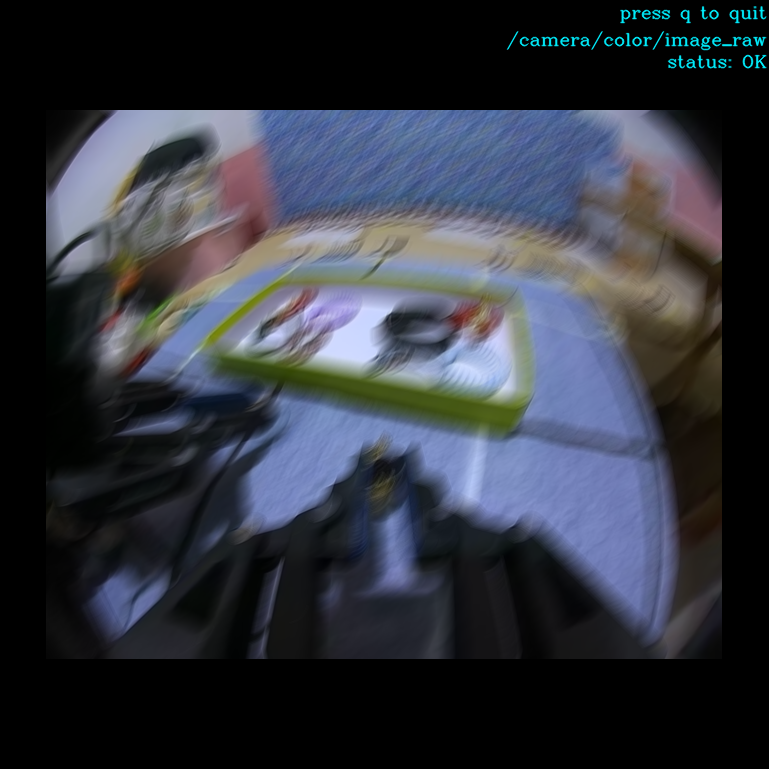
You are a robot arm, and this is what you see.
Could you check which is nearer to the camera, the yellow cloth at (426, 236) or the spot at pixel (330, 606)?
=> the spot at pixel (330, 606)
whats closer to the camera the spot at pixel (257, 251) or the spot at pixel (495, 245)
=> the spot at pixel (495, 245)
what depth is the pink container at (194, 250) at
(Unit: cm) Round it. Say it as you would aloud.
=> seventy-two centimetres
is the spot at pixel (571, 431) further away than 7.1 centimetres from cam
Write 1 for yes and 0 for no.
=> 1
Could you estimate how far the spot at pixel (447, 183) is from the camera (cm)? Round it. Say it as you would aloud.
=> ninety-five centimetres
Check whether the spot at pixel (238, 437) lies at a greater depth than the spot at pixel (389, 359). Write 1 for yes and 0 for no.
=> 0
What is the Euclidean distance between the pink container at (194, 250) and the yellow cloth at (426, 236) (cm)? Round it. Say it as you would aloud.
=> ninety-one centimetres
